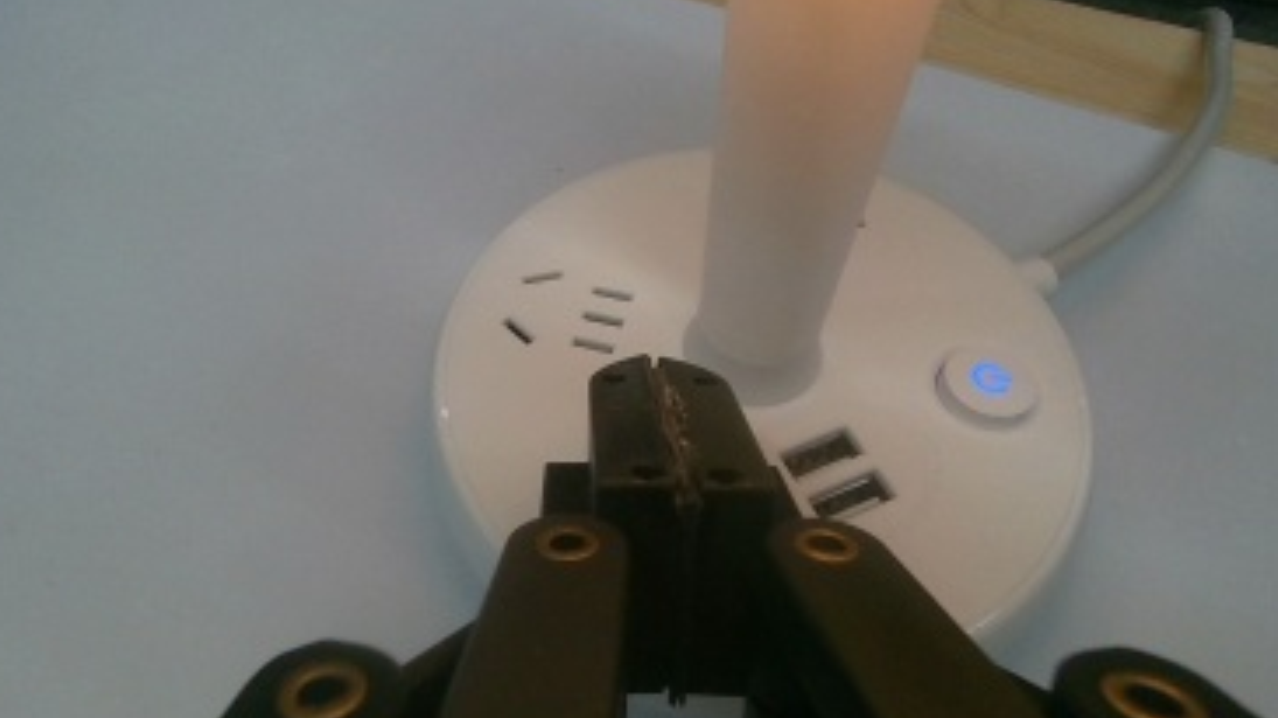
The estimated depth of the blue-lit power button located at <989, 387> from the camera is 0.13 metres.
